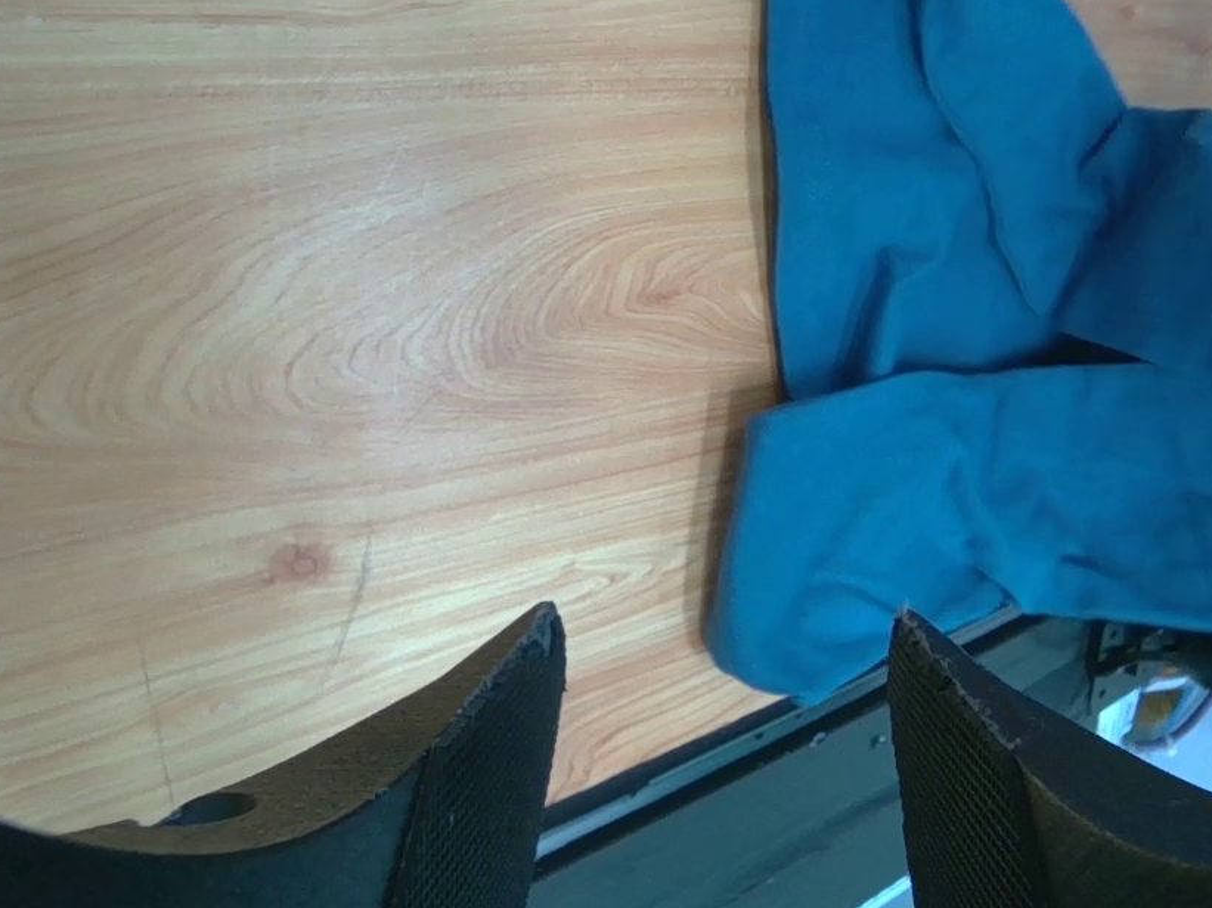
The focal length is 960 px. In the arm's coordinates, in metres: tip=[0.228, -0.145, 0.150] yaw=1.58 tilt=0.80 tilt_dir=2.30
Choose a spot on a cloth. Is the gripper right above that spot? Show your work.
Cloth: at (1032, 226)
Spot straight below the gripper: (397, 415)
Gap right in the picture: about 0.249 m
Gap up in the picture: about 0.036 m
Picture right, in the arm's axes = (cos(yaw), sin(yaw)) = (cos(1.58), sin(1.58)) = (-0.009, 1.000)
Picture up, in the arm's axes = (-sin(yaw), cos(yaw)) = (-1.000, -0.009)
Move = gap right * picture right + gap up * picture up = 0.249 * (-0.009, 1.000) + 0.036 * (-1.000, -0.009) = (-0.038, 0.249) m
New position = tip + move = (0.228, -0.145) + (-0.038, 0.249) = (0.190, 0.104) m
Length of the move = sqrt((-0.038)^2 + 0.249^2) = 0.252 m
Lined up (within 0.02 m)? 0.252 >= 0.02, so no
